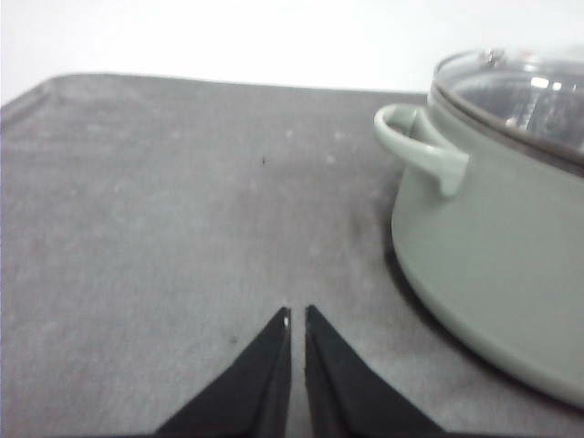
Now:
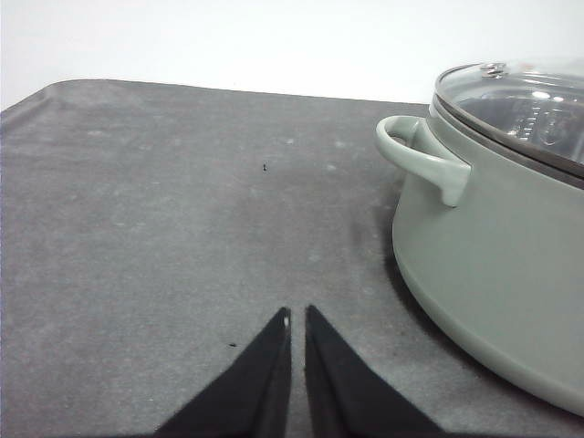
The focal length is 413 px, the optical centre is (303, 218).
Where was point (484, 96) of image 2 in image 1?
[482, 83]
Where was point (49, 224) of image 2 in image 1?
[49, 221]
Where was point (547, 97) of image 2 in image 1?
[547, 83]
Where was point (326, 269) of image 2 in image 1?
[326, 263]
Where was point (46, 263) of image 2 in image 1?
[47, 260]
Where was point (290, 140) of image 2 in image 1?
[289, 133]
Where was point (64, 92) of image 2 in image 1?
[61, 86]
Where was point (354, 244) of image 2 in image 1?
[354, 236]
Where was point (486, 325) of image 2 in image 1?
[486, 318]
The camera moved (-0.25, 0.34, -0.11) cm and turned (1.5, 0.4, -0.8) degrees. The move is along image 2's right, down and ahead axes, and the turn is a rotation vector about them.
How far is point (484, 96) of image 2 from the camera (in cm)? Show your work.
Same point in image 1: (482, 83)
Lens distortion: small
Corrected for the turn = (482, 83) rotated by (-1.5, -0.4, 0.8) degrees = (479, 98)
Disparity in x = 479 - 484 = -5 px, too small to triangulate
Depth ~ 31.0 cm
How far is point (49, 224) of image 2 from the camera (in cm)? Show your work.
Same point in image 1: (49, 221)
Lens distortion: small
Corrected for the turn = (49, 221) rotated by (-1.5, -0.4, 0.8) degrees = (45, 228)
Disparity in x = 45 - 49 = -4 px, too small to triangulate
Depth ~ 34.9 cm
